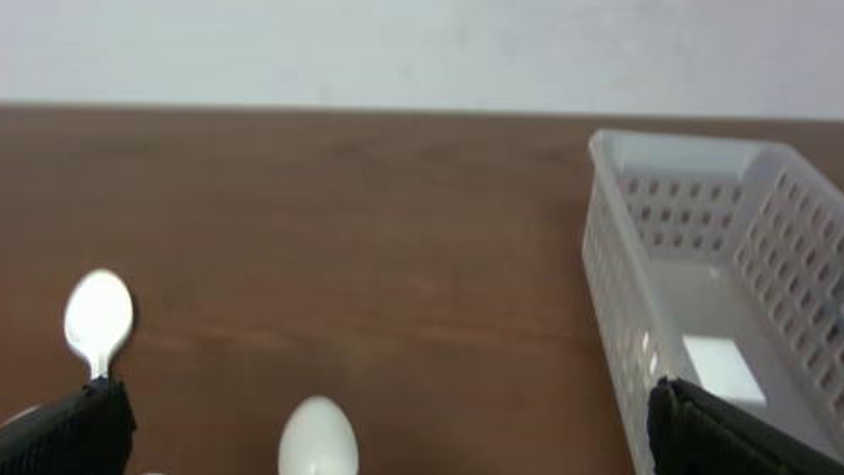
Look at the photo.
[request] Which half of the photo could you skip when looking for the part of the white basket at (737, 254), right or left?
A. left
B. right
[reply] A.
[request] Which side should I shove the white basket at (737, 254) from, left or right, so it slides out of the frame across the more distant side edge?
A. right
B. left
[reply] A.
